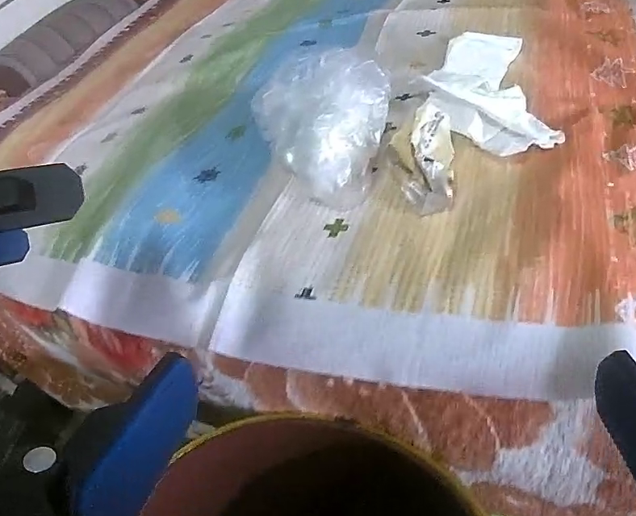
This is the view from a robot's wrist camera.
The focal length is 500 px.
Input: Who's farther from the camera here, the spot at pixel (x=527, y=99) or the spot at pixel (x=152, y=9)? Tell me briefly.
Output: It's the spot at pixel (x=152, y=9).
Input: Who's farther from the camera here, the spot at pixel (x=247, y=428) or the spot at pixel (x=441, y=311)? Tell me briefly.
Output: It's the spot at pixel (x=247, y=428).
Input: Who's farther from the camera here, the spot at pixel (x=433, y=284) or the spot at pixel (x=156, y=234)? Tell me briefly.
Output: It's the spot at pixel (x=156, y=234).
